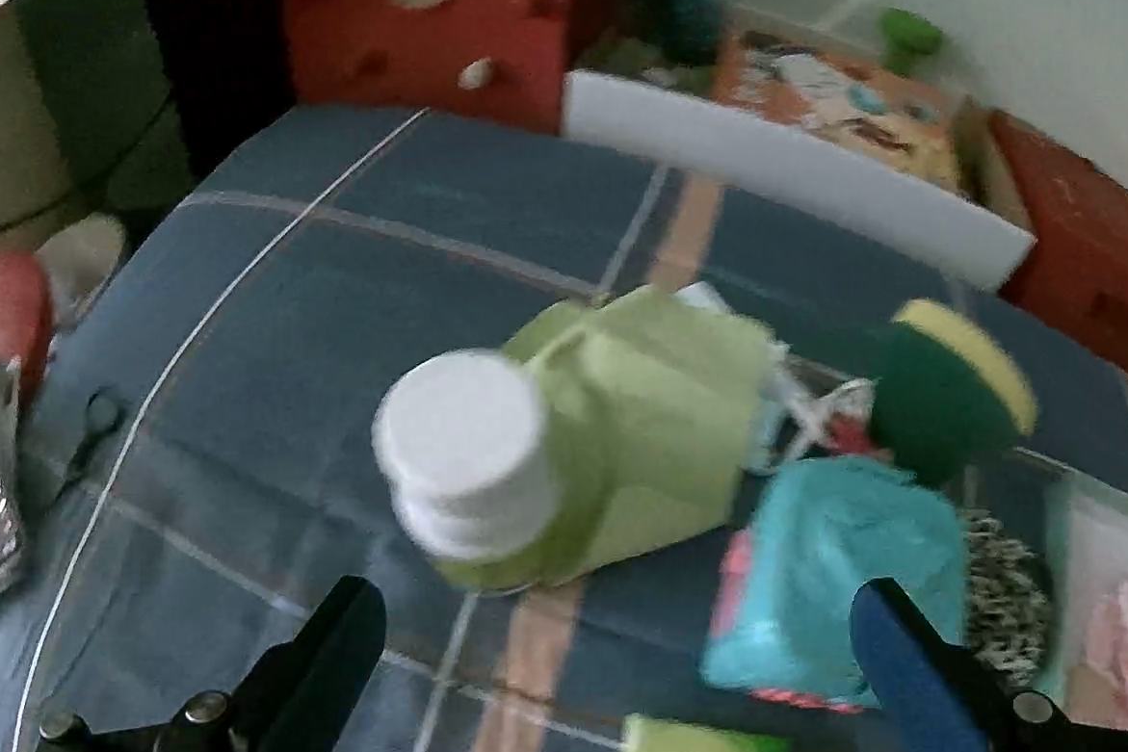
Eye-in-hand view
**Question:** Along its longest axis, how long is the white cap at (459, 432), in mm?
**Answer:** About 68 mm.

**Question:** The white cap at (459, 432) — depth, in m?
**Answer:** About 0.169 m.

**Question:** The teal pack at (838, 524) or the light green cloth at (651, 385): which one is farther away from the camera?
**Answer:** The light green cloth.

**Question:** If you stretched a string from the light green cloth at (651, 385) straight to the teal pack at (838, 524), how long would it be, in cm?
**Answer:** About 12.4 cm.

